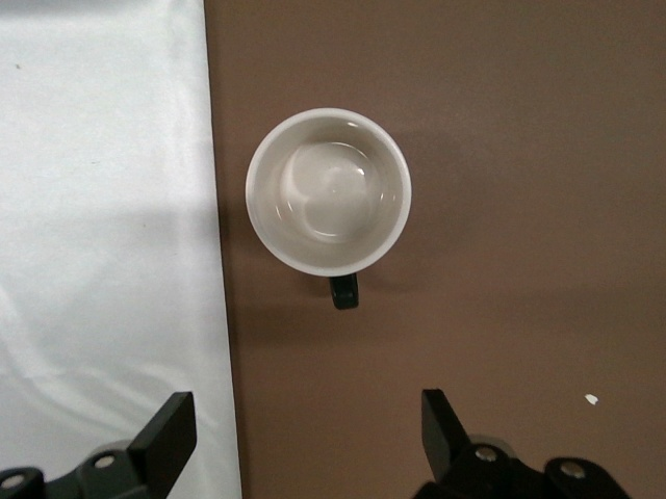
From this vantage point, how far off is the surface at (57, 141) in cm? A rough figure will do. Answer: The camera is 32 cm from the surface at (57, 141).
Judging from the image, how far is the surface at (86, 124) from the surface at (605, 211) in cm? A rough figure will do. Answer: It comes to 41 cm.
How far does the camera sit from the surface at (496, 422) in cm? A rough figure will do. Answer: I'd estimate 34 cm.
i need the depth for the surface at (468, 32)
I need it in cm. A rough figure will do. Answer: That's 29 cm.
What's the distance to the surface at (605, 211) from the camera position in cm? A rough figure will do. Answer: That's 31 cm.
